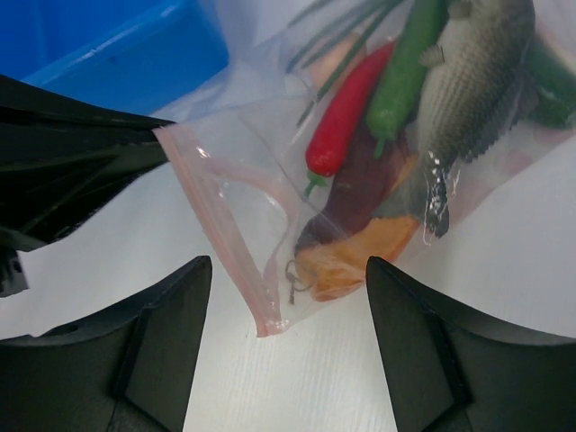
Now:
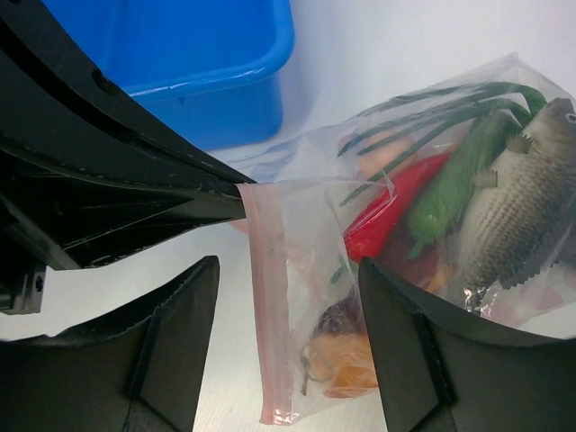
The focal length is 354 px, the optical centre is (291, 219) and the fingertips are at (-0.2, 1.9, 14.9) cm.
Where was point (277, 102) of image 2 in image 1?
[212, 33]
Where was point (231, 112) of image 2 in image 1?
[169, 58]
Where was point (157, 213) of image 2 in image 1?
[93, 178]
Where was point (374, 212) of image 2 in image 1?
[331, 122]
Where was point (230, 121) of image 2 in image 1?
[172, 67]
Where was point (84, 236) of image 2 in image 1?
[34, 217]
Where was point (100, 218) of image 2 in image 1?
[42, 197]
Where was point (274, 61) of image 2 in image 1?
out of view
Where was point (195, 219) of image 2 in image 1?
[132, 171]
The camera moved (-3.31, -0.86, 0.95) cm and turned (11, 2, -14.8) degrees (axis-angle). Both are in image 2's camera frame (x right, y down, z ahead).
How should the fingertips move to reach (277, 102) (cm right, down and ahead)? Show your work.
Match in image 1: (212, 33)
Lens distortion: small
With the camera's turn undone = (212, 33) rotated by (-11, -2, 14.8) degrees = (244, 97)
Disparity in x = 244 - 277 = -33 px
Pixels from centre = 244 - 291 = -47 px
Depth = (focal length × move right - pixels from centre × move ahead) / disparity = (354 × (-3.31) - (-47) × 0.95) / (-33) = (-1171.74 - (-44.65)) / (-33) = -1127.09 / (-33) = 34.2 cm
Right of the camera = (x - centre x) × depth / focal length = (277 - 291) × 34.2 / 354 = -1.4 cm
Down from the camera = (y - centre y) × depth / focal length = (102 - 219) × 34.2 / 354 = -11.3 cm
Offset = (right, down, depth) - fingertips = (-1.4, -11.3, 34.2) - (-0.2, 1.9, 14.9) = (-1.2, -13.2, 19.3) cm
Between the fingers? no
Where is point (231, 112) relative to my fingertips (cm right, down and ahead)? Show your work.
Match in image 1: (169, 58)
Lens distortion: small
With the camera's turn undone = (169, 58) rotated by (-11, -2, 14.8) degrees = (199, 107)
Disparity in x = 199 - 231 = -32 px
Pixels from centre = 199 - 291 = -92 px
Depth = (focal length × move right - pixels from centre × move ahead) / disparity = (354 × (-3.31) - (-92) × 0.95) / (-32) = (-1171.74 - (-87.4)) / (-32) = -1084.34 / (-32) = 33.9 cm
Right of the camera = (x - centre x) × depth / focal length = (231 - 291) × 33.9 / 354 = -5.7 cm
Down from the camera = (y - centre y) × depth / focal length = (112 - 219) × 33.9 / 354 = -10.2 cm
Offset = (right, down, depth) - fingertips = (-5.7, -10.2, 33.9) - (-0.2, 1.9, 14.9) = (-5.5, -12.1, 19.0) cm
Between the fingers? no
